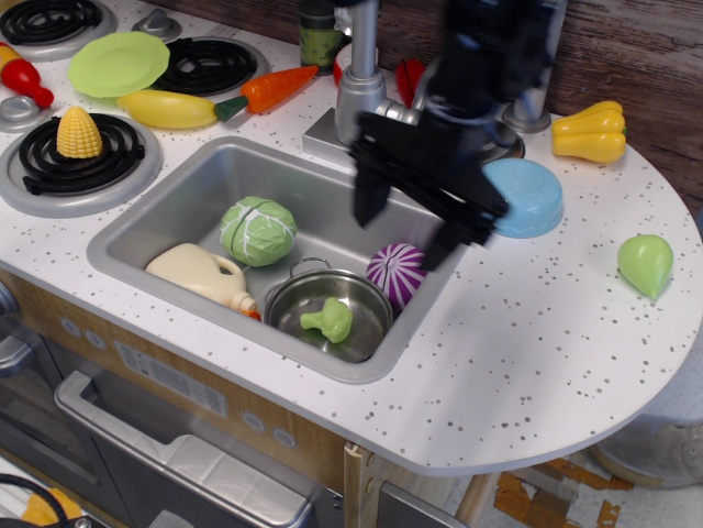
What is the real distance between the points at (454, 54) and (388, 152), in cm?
8.7
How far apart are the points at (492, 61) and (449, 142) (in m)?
0.052
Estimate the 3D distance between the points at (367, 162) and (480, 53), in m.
0.102
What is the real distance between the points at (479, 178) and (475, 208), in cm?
1.6
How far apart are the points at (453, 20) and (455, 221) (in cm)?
10.6
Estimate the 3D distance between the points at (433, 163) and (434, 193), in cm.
2.9
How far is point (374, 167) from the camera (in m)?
0.382
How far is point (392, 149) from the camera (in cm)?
36.9
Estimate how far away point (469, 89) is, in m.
0.313
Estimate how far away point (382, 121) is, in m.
0.382
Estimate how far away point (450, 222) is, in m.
0.368
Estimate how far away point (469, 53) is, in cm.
30.4
